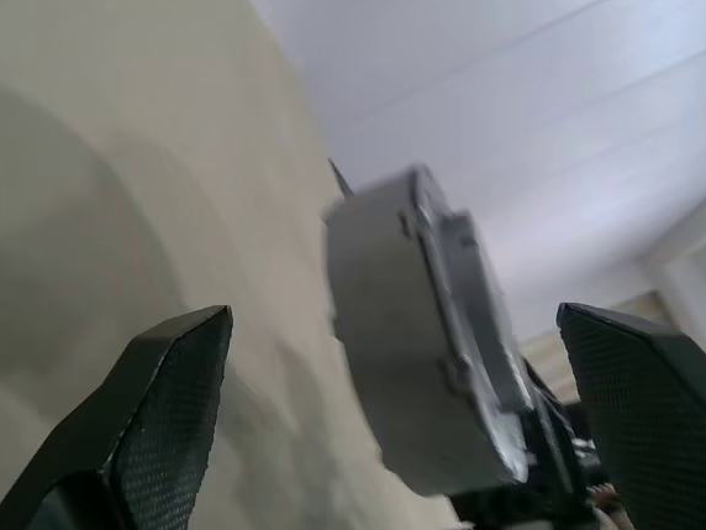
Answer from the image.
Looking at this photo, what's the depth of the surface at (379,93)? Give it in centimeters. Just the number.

87.1

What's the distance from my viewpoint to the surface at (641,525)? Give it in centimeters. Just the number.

7.5

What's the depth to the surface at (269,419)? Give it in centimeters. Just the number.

22.1

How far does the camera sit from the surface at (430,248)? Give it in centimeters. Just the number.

10.1

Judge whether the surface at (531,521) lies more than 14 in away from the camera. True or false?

False.

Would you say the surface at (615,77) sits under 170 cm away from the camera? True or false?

True.

